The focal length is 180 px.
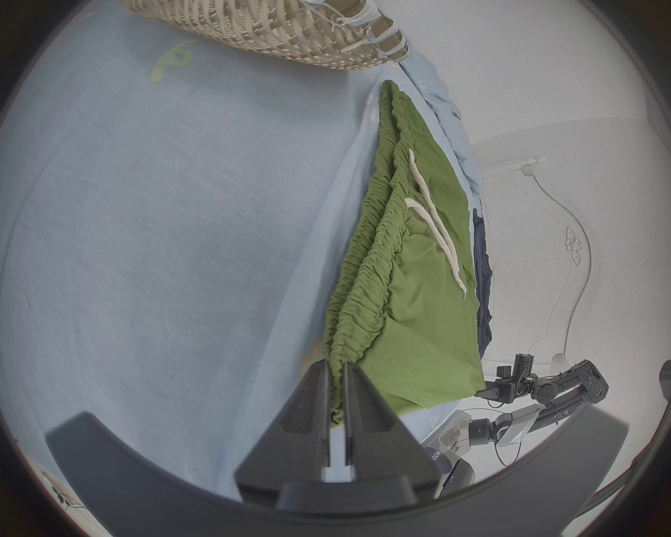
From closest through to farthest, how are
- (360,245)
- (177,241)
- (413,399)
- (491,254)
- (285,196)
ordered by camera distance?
1. (177,241)
2. (285,196)
3. (360,245)
4. (413,399)
5. (491,254)

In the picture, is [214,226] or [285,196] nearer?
[214,226]

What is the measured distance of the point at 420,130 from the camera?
194 mm

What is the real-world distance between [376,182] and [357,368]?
132 mm

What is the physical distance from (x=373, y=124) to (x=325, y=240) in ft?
0.500

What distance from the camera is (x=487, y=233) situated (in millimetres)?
937

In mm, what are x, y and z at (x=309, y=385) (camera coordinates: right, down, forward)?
(-11, 49, 67)

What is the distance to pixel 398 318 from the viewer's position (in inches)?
4.87

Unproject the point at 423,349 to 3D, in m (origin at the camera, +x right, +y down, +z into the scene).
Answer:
(0.075, 0.068, 0.136)

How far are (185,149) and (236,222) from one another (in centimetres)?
4.5

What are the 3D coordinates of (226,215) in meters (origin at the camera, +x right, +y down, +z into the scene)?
(-0.050, -0.025, 0.074)

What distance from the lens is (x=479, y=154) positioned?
1202 millimetres

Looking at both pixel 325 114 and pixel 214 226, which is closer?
pixel 214 226

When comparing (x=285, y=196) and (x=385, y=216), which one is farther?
(x=385, y=216)

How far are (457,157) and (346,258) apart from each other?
863 millimetres

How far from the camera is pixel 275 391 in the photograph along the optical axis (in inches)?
3.18

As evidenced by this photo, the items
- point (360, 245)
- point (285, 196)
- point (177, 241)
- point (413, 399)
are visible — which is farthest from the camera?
point (413, 399)

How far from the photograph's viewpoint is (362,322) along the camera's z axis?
0.099 metres

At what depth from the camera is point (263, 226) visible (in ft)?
0.280

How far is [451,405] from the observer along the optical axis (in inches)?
13.25

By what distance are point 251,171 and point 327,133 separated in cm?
7.4

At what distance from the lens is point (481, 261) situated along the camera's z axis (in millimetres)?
626

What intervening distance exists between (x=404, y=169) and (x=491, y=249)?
114.9cm
